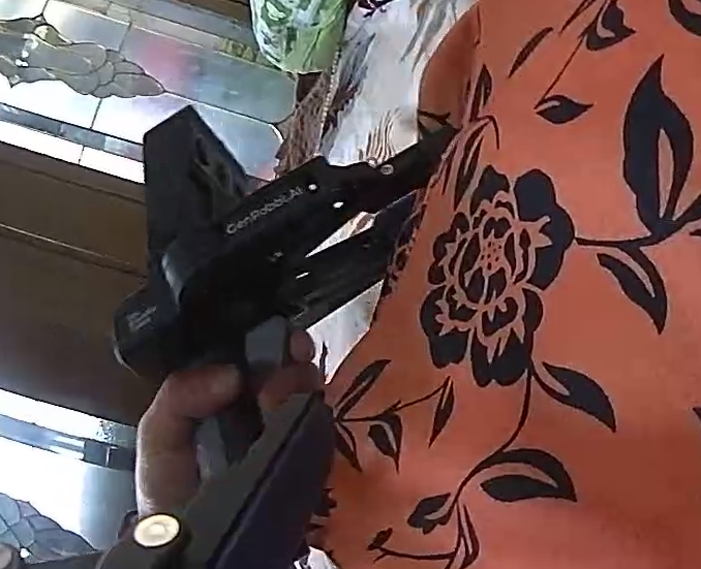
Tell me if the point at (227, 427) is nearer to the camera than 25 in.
yes
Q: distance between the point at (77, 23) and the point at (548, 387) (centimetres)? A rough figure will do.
roughly 124 cm
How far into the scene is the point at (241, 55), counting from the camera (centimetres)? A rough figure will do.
roughly 120 cm
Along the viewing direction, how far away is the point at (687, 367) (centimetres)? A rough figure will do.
roughly 11 cm
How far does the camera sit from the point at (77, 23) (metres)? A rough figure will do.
roughly 1.10 m
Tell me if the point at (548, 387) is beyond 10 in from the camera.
no
